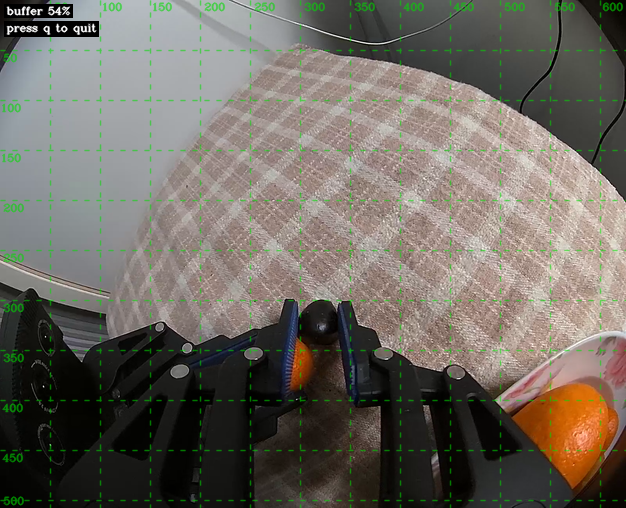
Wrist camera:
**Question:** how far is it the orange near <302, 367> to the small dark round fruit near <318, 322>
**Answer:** 1.0 inches

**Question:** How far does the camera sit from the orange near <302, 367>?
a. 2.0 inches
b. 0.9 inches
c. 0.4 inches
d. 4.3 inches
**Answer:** d

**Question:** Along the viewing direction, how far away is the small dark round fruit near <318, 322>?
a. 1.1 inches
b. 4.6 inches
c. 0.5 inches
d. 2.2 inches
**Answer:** b

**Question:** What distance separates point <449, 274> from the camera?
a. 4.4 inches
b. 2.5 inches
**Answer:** a

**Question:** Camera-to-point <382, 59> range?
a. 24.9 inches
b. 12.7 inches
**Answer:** b

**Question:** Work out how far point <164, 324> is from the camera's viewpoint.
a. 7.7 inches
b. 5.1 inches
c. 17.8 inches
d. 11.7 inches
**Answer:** b

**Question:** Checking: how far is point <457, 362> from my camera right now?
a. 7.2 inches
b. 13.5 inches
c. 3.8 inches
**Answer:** c

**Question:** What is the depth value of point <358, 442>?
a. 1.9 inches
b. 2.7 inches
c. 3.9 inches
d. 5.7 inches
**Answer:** c

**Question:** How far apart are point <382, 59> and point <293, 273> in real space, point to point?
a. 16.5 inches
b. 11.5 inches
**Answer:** a

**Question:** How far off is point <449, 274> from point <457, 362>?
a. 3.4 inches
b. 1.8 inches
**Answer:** b

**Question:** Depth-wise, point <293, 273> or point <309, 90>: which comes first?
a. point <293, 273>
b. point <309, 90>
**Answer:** a

